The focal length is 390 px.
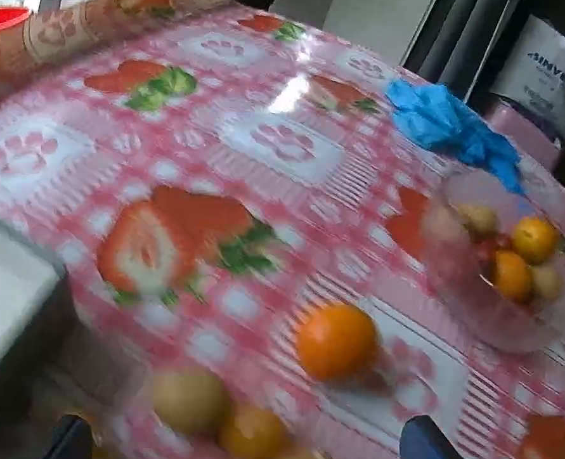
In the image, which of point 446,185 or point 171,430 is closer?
point 171,430

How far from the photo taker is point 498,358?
20.1 cm

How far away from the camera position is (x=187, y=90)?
0.290m

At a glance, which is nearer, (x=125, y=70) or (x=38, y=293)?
(x=38, y=293)

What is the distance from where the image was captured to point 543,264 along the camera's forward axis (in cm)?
21.5

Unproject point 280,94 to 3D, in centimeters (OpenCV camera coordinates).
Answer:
(0.0, -11.8, 32.5)

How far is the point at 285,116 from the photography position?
0.981ft

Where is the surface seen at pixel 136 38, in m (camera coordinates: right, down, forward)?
(-0.137, -0.199, 0.341)

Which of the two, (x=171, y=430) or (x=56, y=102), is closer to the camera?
(x=171, y=430)

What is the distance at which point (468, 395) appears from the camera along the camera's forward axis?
0.579ft

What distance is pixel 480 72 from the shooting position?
0.972 m

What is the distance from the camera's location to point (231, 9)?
1.531 feet

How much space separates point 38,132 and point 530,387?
353 mm

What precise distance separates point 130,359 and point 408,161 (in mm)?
264

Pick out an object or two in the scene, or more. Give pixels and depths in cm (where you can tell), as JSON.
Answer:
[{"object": "crumpled blue glove", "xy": [446, 123], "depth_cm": 34.5}, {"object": "clear bowl", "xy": [496, 323]}, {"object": "lone orange", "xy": [338, 340], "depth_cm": 14.2}, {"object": "desk", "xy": [230, 146], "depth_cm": 25.1}]

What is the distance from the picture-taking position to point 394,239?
0.777 feet

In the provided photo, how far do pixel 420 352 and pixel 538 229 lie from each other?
12.1 cm

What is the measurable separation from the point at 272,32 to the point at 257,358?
0.414 m
